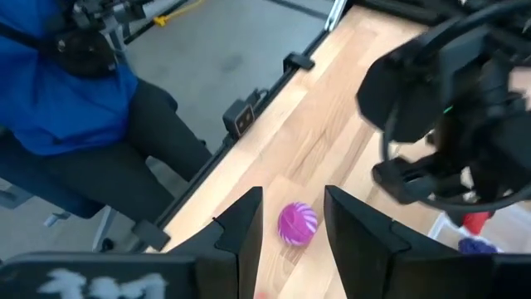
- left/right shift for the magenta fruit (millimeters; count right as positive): 28
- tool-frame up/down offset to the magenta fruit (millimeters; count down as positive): 148
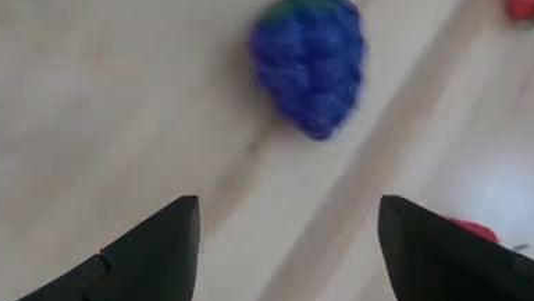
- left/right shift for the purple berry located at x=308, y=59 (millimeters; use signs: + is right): 10
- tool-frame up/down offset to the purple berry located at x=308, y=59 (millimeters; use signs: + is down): -27
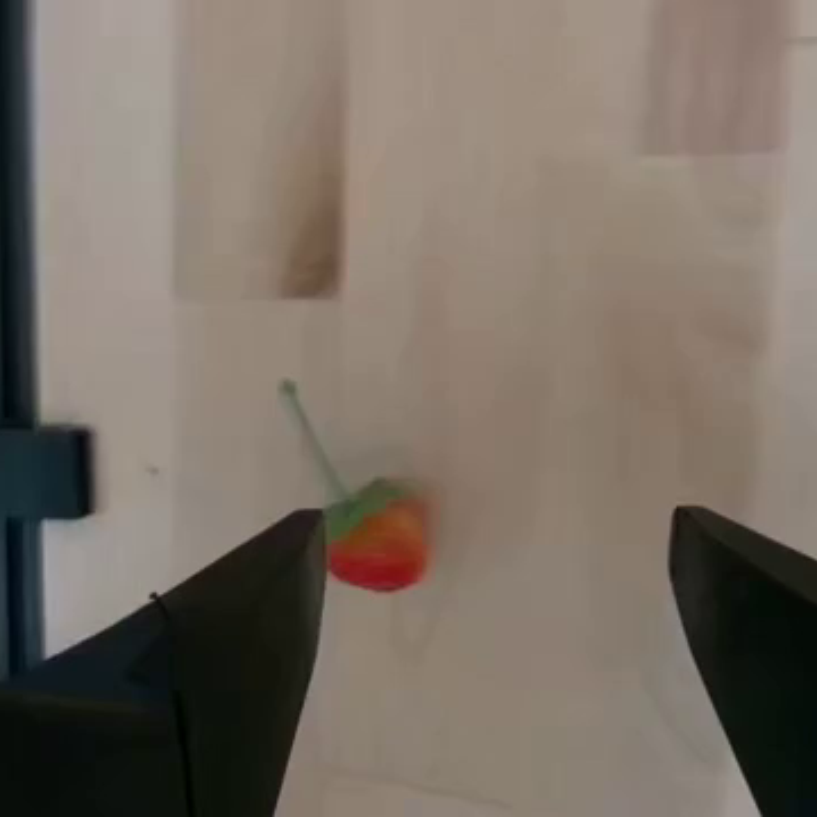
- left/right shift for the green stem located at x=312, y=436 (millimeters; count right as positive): -38
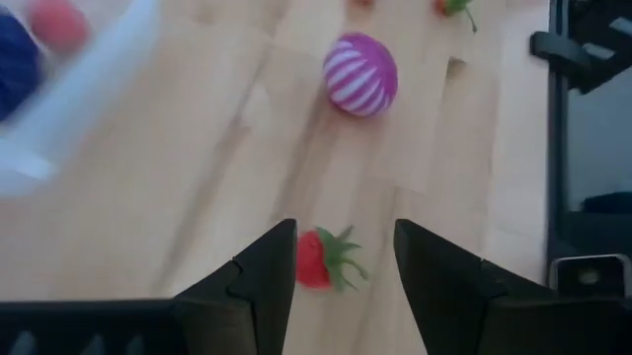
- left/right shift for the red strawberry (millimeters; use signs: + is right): -9
